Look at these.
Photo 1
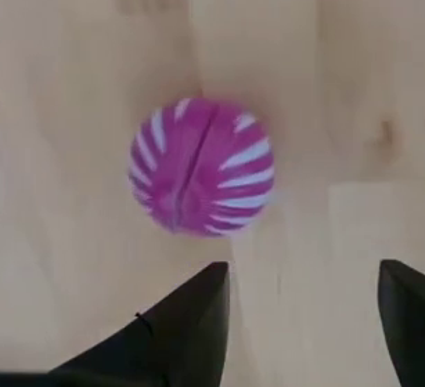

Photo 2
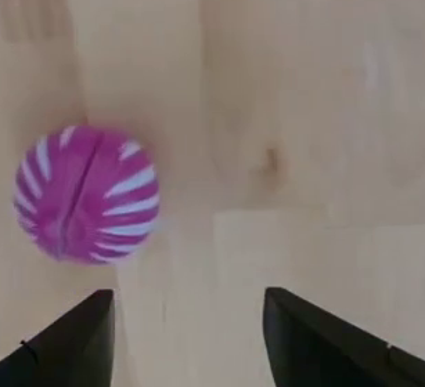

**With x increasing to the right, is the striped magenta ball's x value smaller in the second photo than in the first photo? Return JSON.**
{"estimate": "yes"}

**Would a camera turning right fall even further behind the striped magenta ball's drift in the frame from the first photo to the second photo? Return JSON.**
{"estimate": "yes"}

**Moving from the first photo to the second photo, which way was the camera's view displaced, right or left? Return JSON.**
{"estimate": "right"}

